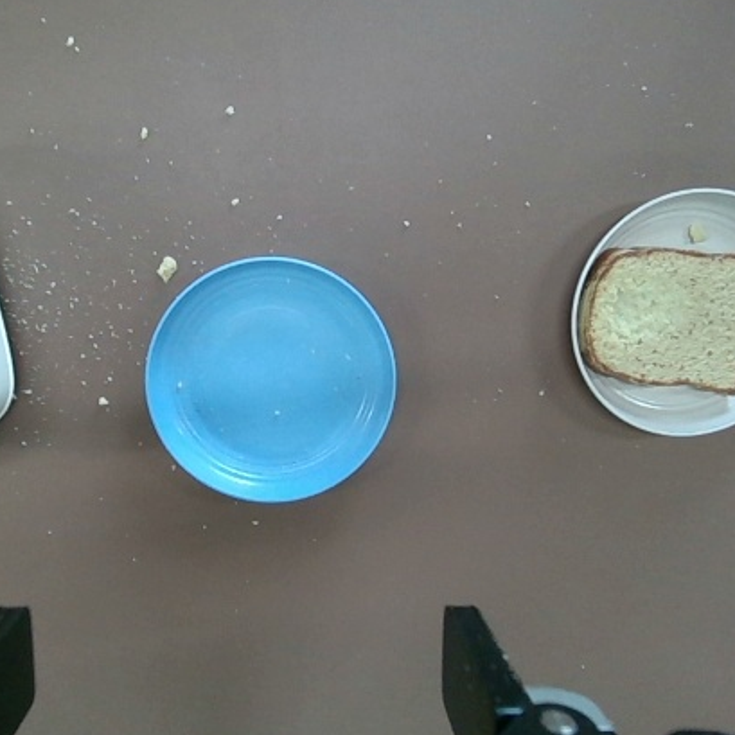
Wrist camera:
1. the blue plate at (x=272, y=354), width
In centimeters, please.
19.6 cm.
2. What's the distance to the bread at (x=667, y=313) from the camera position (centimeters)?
54.4 cm.
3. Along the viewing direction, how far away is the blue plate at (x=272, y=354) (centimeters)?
56.3 cm.
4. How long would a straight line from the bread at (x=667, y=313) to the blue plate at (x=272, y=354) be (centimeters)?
31.3 cm.
